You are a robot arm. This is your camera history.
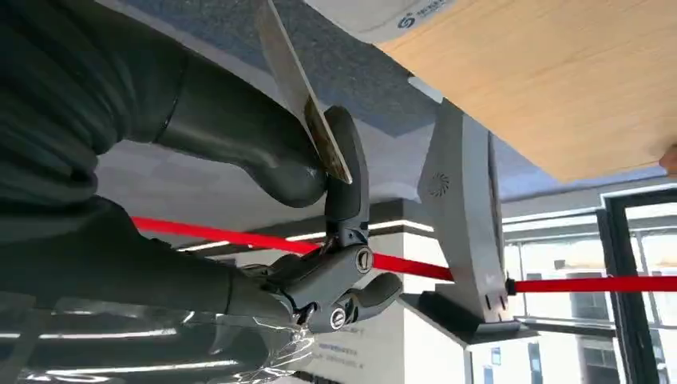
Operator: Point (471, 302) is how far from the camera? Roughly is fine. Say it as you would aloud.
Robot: one hundred nine centimetres
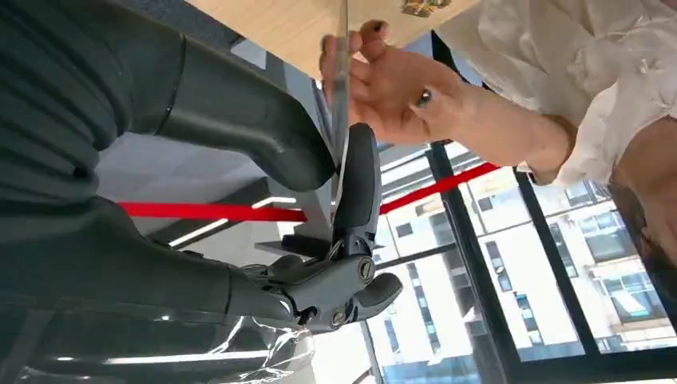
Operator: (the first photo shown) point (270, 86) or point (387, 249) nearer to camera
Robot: point (270, 86)
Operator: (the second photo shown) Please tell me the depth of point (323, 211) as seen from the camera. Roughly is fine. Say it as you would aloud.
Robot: one hundred twenty-seven centimetres
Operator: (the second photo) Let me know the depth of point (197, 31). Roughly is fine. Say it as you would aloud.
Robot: one hundred thirty-seven centimetres
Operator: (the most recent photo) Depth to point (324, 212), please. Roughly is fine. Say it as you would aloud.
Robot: one hundred twenty-seven centimetres
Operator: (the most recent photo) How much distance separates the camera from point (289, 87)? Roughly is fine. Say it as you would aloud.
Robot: one hundred forty-three centimetres
